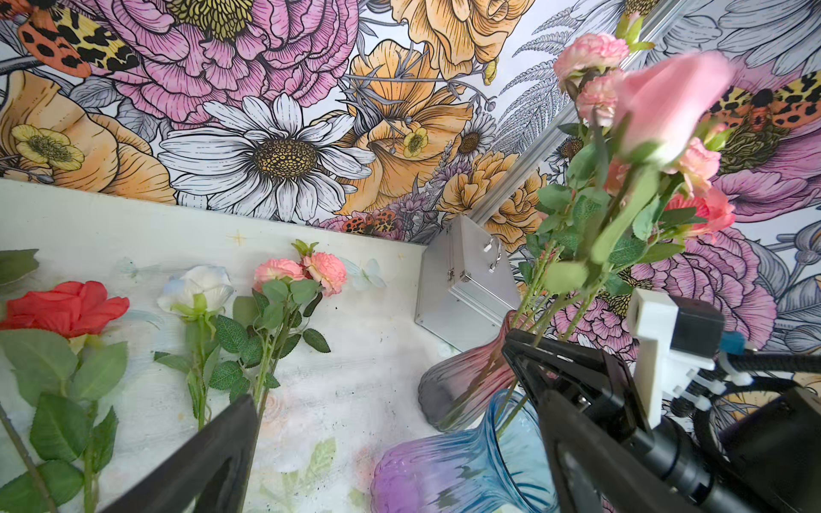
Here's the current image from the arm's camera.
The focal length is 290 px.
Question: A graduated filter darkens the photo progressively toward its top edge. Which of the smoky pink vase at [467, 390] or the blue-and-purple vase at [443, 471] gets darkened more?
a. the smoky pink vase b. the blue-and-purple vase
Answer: a.

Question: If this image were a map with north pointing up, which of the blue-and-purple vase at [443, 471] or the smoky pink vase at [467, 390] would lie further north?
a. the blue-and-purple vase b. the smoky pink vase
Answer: b.

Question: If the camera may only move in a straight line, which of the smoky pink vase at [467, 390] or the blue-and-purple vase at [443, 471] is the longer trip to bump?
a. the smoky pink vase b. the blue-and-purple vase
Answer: a.

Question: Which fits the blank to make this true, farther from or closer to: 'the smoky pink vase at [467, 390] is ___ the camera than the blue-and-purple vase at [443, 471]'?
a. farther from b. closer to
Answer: a.

